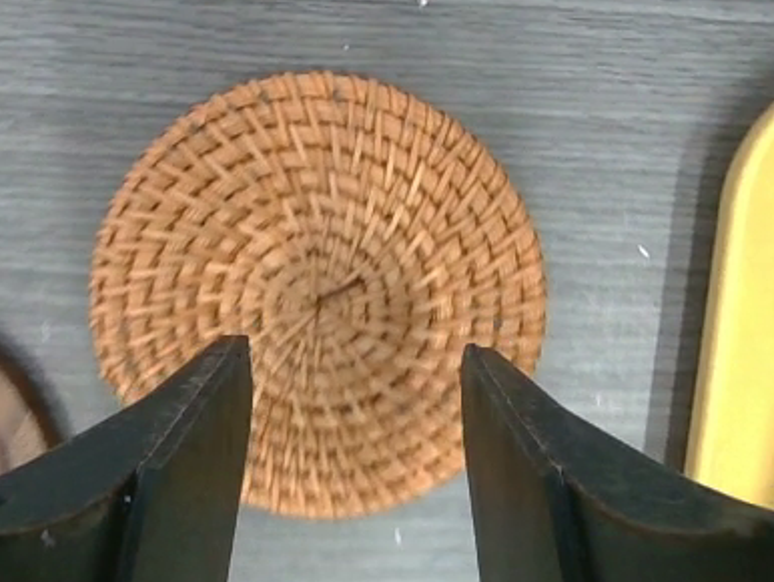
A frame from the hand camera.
To tow the square yellow plastic tray seen at (766, 243) toward the nearer side edge of the picture, do you pull it right?
1) no
2) yes

2) yes

Drag the square yellow plastic tray seen at (766, 243) horizontally toward the nearest side edge of the frame. Which of its sides is at the back, right or left?
1) right
2) left

2) left

